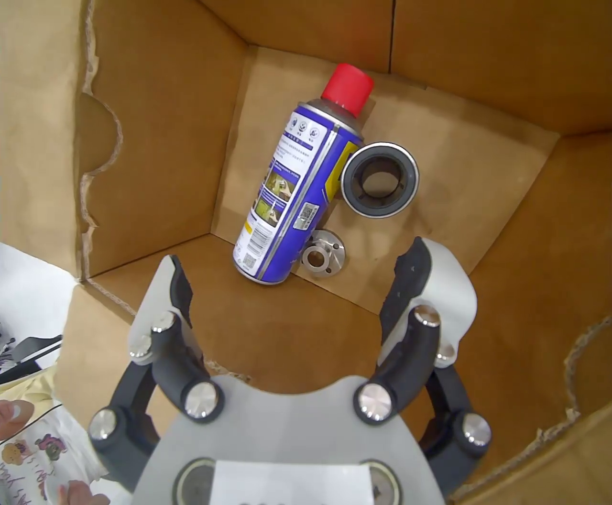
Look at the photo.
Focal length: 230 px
* **spatial distance the surface at (179, 262) to the small metal flange at (324, 258):** 15.5 cm.
* **spatial distance the blue spray can at (297, 192) to the cardboard box at (158, 119):** 12.1 cm.
* **spatial distance the surface at (438, 265) to the surface at (459, 242):** 16.2 cm.
* **spatial distance the surface at (101, 397) to the surface at (208, 131):** 24.6 cm.
* **spatial distance the surface at (210, 404) to the surface at (432, 90):** 24.8 cm.
* **estimated depth of the cardboard box at (158, 119):** 17.2 cm.
* **proximity winner the blue spray can at (297, 192) vs the small metal flange at (324, 258):** The blue spray can.
